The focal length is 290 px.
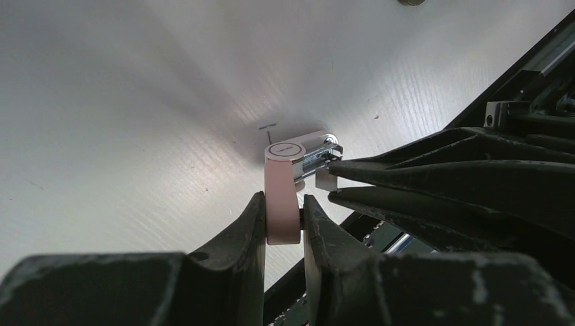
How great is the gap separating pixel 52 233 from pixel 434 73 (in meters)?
0.294

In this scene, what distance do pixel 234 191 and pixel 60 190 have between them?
0.099m

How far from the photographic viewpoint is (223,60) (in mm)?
166

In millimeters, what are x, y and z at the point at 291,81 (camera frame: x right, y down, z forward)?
(1, -55, 190)

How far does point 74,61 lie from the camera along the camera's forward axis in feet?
0.446

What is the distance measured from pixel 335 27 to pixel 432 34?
93 mm

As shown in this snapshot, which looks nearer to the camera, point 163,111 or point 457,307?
point 457,307

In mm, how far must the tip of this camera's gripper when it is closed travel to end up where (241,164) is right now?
62

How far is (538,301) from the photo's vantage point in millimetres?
32

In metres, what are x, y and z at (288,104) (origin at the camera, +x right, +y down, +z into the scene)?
(-0.001, -0.041, 0.196)

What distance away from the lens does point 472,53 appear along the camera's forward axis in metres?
0.257

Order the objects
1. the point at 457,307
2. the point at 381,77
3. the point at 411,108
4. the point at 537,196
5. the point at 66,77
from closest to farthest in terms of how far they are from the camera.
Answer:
1. the point at 457,307
2. the point at 537,196
3. the point at 66,77
4. the point at 381,77
5. the point at 411,108

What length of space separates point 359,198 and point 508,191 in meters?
0.071

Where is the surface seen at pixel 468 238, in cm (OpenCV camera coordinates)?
(7.4, 3.0, 12.0)

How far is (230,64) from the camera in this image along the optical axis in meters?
0.168

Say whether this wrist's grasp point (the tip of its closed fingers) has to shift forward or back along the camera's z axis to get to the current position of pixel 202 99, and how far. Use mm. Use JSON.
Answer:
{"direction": "forward", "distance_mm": 20}

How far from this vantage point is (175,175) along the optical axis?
18.2 centimetres

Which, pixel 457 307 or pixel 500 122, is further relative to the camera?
pixel 500 122

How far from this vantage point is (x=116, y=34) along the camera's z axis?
13.8 centimetres

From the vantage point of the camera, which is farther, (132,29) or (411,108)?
(411,108)

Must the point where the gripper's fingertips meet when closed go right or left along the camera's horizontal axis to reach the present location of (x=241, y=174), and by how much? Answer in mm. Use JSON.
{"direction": "left", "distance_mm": 32}

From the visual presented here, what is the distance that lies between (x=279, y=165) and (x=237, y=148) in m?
0.048

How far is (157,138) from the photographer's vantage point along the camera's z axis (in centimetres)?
16.8

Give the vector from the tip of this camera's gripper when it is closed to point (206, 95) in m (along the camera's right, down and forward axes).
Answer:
(-0.046, -0.058, 0.020)

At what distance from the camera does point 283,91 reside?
191 mm

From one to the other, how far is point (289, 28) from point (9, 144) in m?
0.156

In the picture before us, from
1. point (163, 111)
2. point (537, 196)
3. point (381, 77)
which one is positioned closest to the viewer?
point (537, 196)
